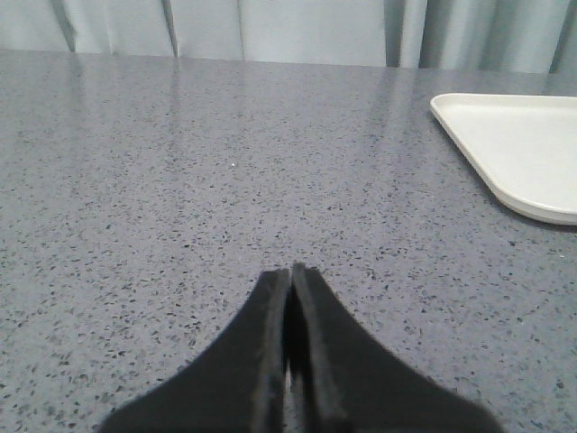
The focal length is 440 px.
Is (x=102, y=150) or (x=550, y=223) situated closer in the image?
(x=550, y=223)

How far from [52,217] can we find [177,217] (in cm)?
6.8

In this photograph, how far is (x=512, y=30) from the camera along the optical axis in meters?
0.57

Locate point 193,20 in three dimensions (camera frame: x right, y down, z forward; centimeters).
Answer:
(-12.0, -22.1, 55.9)

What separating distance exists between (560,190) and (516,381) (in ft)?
0.57

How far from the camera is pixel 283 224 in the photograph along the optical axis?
249mm

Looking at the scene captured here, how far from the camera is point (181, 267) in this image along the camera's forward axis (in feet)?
0.70

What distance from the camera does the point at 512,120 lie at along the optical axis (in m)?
0.41

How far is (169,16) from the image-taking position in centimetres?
56.1

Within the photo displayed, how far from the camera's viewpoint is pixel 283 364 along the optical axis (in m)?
0.09

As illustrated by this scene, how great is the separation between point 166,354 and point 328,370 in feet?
0.39

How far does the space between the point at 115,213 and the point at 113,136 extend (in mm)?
119

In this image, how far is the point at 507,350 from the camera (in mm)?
176

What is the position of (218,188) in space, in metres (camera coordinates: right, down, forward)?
(-0.045, -0.005, 0.284)

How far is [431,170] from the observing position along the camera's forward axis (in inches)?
12.42

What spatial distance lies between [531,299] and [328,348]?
16.3 centimetres

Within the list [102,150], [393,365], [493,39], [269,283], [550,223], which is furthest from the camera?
[493,39]

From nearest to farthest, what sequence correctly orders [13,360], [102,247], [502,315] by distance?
[13,360] → [502,315] → [102,247]

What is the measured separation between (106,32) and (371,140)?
1.316 ft

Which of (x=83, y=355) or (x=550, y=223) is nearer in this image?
(x=83, y=355)

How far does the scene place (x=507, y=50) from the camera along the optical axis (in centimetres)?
58.8

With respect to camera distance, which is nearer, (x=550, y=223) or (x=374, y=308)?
(x=374, y=308)

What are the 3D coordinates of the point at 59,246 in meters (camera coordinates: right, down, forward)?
(-0.116, 0.025, 0.226)
